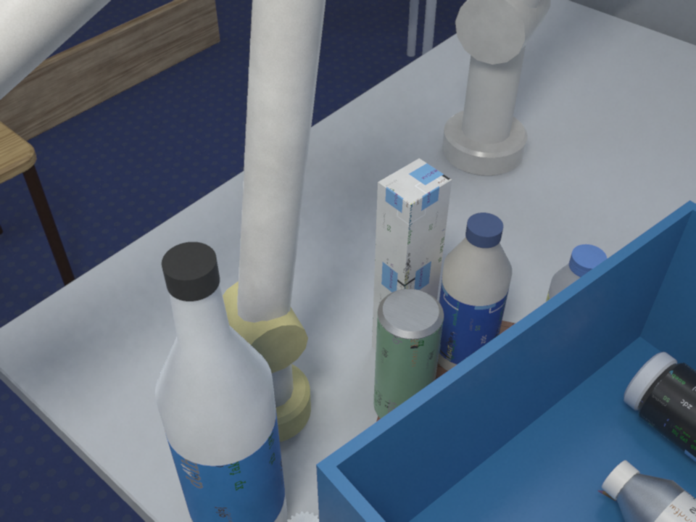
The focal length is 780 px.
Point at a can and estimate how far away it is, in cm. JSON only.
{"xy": [405, 346], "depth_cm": 61.7}
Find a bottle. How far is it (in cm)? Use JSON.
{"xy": [473, 290], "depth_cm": 66.2}
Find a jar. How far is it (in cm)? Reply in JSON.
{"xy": [666, 400], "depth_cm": 65.9}
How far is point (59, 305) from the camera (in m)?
0.807
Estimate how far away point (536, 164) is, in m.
0.974
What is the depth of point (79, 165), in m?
2.291
